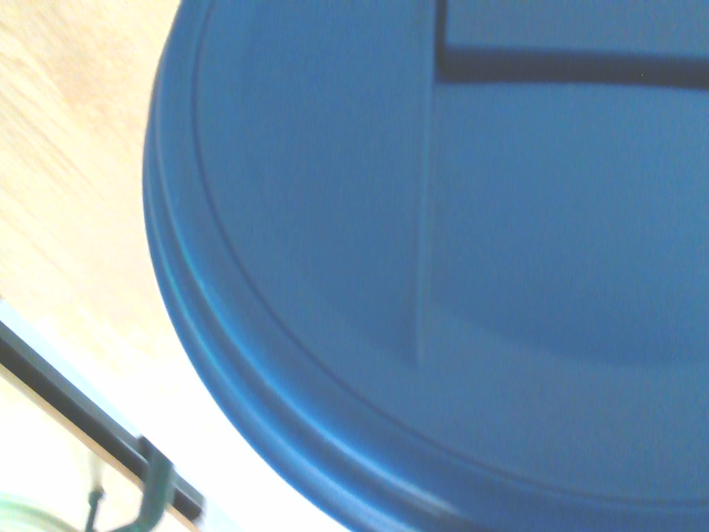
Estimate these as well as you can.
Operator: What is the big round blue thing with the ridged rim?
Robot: a plastic lid
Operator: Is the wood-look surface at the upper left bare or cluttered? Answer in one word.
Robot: bare
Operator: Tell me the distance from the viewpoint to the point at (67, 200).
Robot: 362 millimeters.
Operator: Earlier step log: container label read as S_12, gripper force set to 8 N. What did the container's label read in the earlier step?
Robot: S_12
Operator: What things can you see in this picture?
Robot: a round lid, a wood-look surface, a dark bar with a hook-like piece
